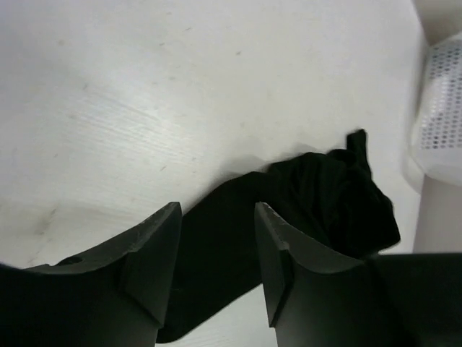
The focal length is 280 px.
Input: Sideways adjustment for the black fabric at pixel (326, 194), in mm?
Output: right: 129 millimeters
Input: If we only count the gripper's forward direction, how far is the black fabric at pixel (326, 194) from the fingertips, in mm?
Output: 121 millimeters
